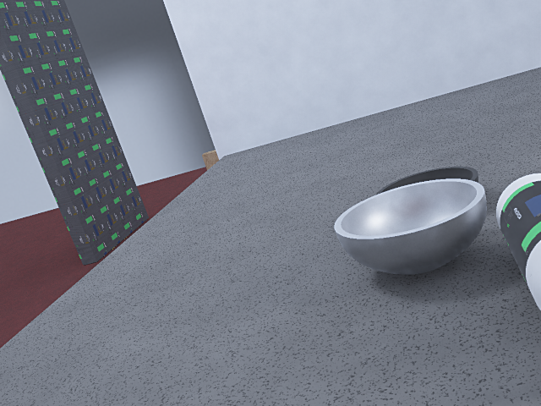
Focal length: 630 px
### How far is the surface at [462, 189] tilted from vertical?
Around 4 deg

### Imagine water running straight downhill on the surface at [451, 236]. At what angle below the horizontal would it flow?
Around 77 deg

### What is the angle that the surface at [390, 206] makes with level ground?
Around 78 deg

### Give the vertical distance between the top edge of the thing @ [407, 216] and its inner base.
Around 3.4 centimeters

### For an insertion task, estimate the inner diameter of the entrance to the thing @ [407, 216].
Around 9.2 centimeters

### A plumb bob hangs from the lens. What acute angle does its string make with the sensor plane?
Around 14 deg

